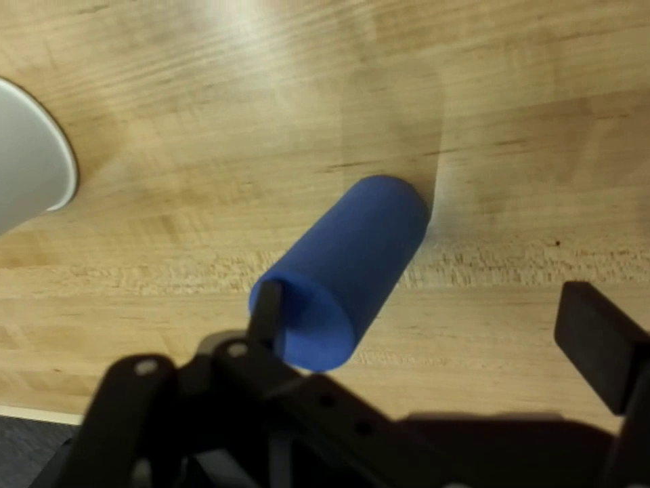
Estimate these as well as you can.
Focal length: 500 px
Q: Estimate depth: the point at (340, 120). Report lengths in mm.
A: 193 mm
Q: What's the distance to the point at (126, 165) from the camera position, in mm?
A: 245 mm
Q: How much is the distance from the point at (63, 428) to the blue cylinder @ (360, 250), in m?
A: 3.234 m
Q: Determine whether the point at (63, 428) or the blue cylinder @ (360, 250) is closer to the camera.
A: the blue cylinder @ (360, 250)
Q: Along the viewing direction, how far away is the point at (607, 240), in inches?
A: 7.2 in
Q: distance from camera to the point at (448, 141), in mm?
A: 183 mm
